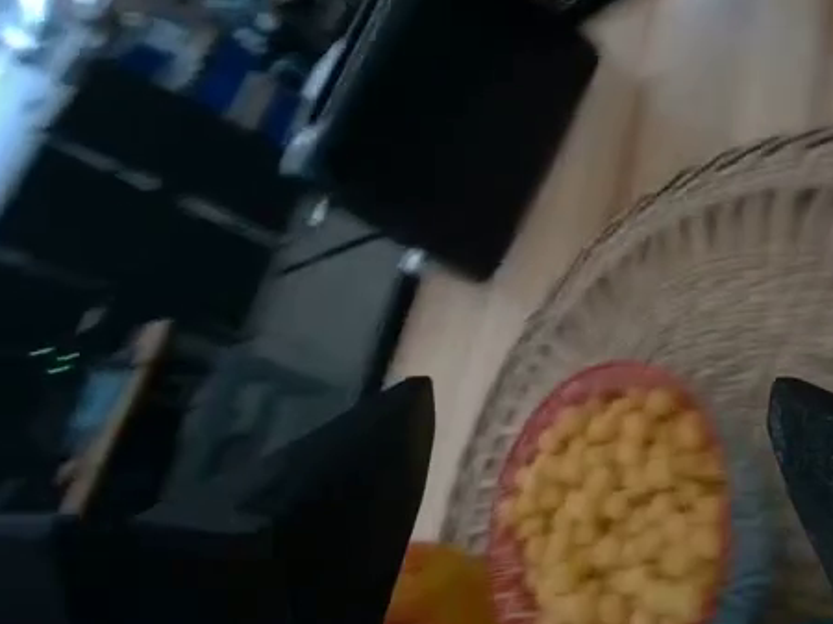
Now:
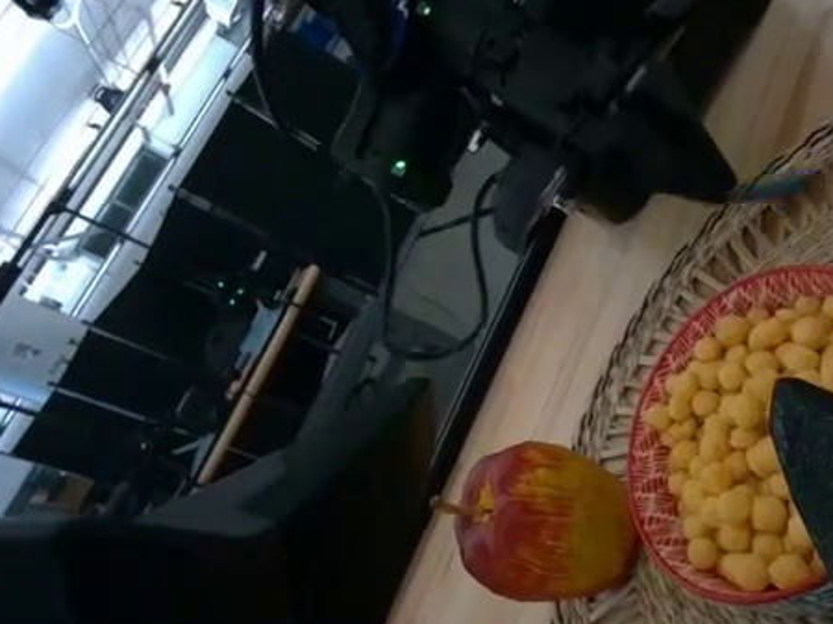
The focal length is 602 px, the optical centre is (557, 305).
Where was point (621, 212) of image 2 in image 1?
[479, 269]
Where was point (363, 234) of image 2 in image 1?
[217, 277]
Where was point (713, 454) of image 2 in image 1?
[561, 553]
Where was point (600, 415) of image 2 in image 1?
[468, 488]
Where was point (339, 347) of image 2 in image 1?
[195, 405]
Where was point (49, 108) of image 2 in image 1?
out of view
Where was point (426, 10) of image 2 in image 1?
moved
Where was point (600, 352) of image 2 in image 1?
[463, 421]
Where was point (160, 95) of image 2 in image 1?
out of view
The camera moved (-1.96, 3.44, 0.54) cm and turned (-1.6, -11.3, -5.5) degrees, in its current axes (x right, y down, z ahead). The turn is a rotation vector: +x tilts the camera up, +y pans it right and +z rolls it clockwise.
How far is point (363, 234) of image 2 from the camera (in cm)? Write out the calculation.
Same point in image 1: (217, 277)
Lens distortion: small
With the camera's turn undone = (217, 277) rotated by (1.6, 11.3, 5.5) degrees = (363, 239)
Shift in y = 239 − 234 = 5 px, too small to triangulate
Depth by eye ≈ 431.3 cm
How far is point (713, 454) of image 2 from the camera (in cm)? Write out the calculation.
Same point in image 1: (561, 553)
Lens distortion: small
With the camera's turn undone = (561, 553) rotated by (1.6, 11.3, 5.5) degrees = (657, 543)
Shift in y = 543 − 454 = 89 px
Pixels from centre = 543 − 305 = 238 px
Depth = (focal length × move down − pixels from centre × move ahead) ÷ shift = (602 × 3.44 − 238 × 0.54) ÷ 89 = (2070.88 − 128.52) ÷ 89 = 1942.36 ÷ 89 = 21.8 cm
